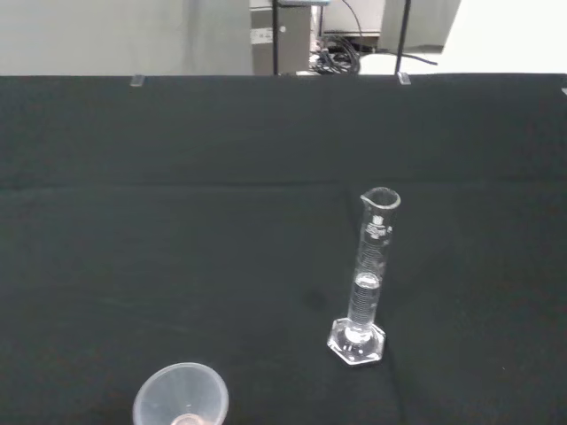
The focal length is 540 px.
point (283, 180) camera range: 31.1 inches
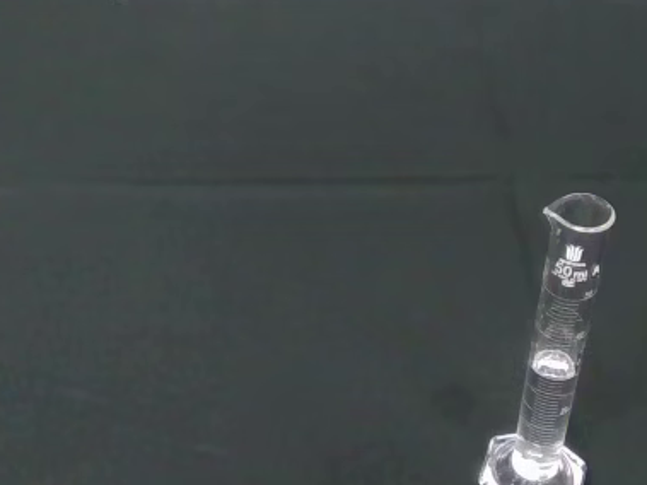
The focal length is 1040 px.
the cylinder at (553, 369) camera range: 20.5 inches
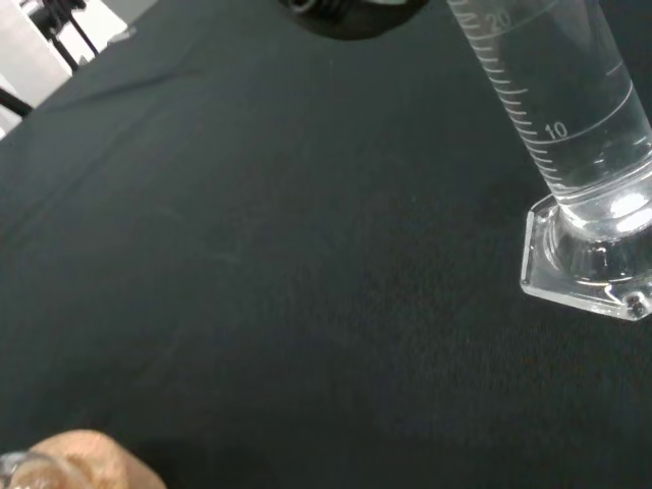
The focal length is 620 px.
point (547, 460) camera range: 7.5 inches
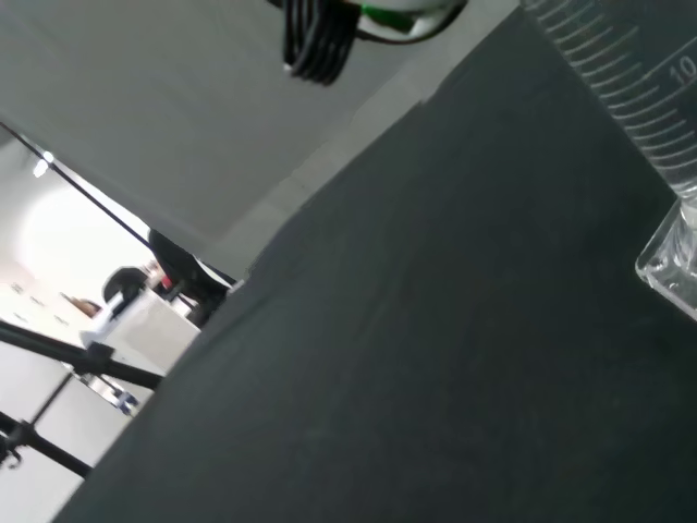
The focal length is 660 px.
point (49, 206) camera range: 254.6 inches
